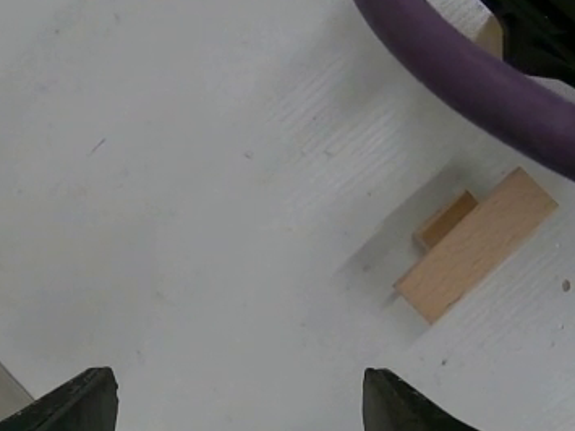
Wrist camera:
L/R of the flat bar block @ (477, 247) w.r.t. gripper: right
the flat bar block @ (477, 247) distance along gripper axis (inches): 4.5
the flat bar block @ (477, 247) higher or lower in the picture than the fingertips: higher
